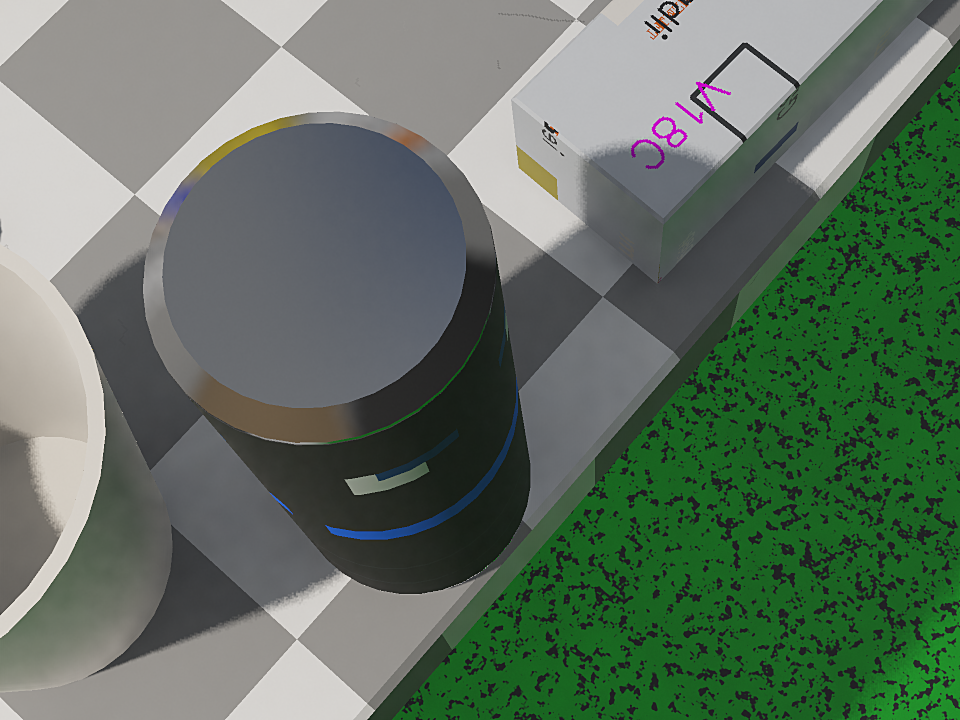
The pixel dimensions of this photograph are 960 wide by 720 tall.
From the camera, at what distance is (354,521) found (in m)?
0.271

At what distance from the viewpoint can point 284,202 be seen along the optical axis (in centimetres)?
23.0

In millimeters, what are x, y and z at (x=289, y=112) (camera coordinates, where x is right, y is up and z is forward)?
(-47, 62, 386)

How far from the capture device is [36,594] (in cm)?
25.6

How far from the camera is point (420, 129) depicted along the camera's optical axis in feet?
1.253

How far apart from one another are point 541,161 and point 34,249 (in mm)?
126

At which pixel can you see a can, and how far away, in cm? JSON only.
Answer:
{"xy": [349, 342], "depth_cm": 22.2}

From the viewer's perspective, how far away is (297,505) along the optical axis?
0.886ft

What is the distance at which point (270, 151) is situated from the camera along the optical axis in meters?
0.233

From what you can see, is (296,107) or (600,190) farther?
(296,107)

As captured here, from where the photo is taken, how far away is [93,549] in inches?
10.68

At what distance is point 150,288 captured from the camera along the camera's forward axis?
0.230m

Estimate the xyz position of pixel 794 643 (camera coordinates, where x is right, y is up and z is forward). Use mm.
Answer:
(218, -196, 1072)

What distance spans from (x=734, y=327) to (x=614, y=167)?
82.9 centimetres

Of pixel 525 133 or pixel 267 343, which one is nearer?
pixel 267 343

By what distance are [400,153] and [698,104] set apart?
0.125m

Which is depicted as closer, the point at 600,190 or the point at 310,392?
the point at 310,392

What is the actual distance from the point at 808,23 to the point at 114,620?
0.196m
